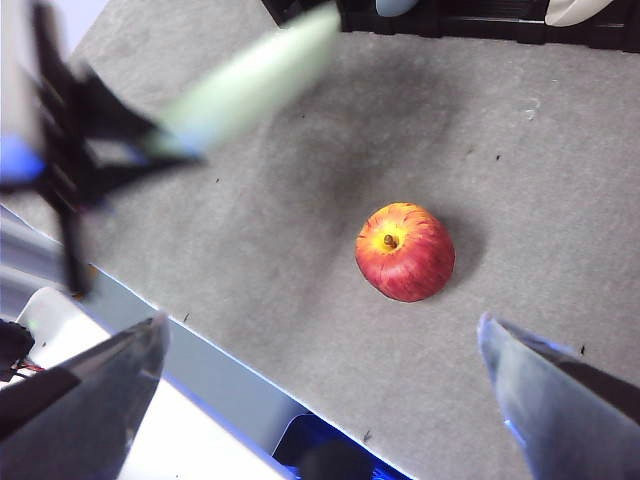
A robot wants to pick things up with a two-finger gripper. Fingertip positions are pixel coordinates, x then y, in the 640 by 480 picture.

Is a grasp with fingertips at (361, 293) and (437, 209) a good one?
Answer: Yes

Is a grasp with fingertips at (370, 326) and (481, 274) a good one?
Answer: No

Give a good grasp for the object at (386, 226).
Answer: [[360, 291], [455, 221]]

